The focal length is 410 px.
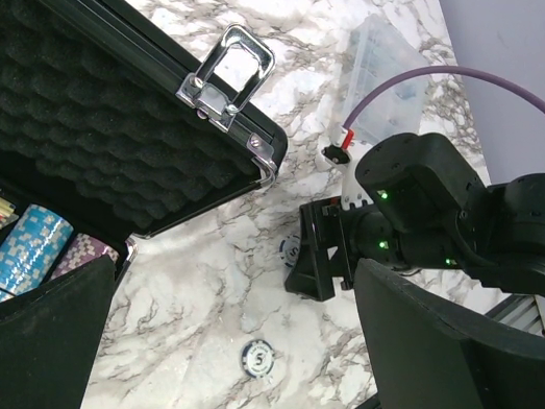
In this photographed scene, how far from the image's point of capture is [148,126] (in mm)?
225

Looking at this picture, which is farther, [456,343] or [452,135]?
[452,135]

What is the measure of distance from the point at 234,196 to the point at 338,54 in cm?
44.5

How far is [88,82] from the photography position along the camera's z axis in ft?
0.688

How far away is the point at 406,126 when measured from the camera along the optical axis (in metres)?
0.612

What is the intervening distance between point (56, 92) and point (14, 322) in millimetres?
177

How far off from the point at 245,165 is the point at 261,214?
0.901 ft

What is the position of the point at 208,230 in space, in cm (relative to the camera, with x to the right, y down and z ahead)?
(-7.0, 2.8, 44.3)

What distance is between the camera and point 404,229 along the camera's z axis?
33.7 cm

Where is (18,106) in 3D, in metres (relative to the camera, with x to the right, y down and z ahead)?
(-0.161, -0.062, 0.251)

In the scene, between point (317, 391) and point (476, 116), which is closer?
point (317, 391)

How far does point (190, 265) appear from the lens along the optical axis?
0.423 meters

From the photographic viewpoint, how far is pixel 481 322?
8.9cm

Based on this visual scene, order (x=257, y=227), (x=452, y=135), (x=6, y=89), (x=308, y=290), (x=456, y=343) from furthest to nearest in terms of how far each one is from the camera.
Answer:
(x=452, y=135) > (x=257, y=227) > (x=308, y=290) > (x=6, y=89) > (x=456, y=343)

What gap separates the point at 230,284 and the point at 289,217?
0.380ft

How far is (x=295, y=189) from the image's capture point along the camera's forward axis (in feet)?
1.713

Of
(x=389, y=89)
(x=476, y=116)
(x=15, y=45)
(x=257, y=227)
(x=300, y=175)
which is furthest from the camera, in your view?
(x=476, y=116)

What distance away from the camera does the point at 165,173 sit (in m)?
0.264

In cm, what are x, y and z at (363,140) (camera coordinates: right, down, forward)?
(12.1, -8.6, 55.9)

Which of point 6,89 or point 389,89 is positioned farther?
point 389,89

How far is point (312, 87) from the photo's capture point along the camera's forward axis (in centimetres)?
57.1

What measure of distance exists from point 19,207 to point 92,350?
242 millimetres

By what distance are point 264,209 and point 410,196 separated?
0.210 m
